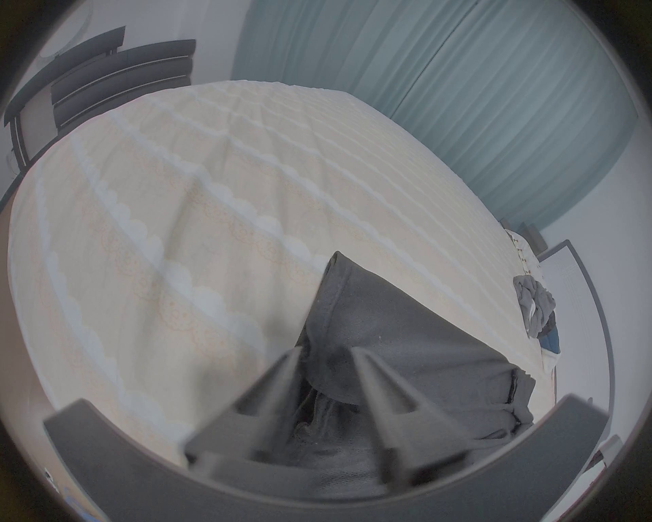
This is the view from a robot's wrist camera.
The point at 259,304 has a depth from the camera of 11.0cm.
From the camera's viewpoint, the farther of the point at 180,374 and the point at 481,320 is the point at 481,320.
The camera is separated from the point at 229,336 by 9.3cm.
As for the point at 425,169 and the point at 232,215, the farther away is the point at 425,169.
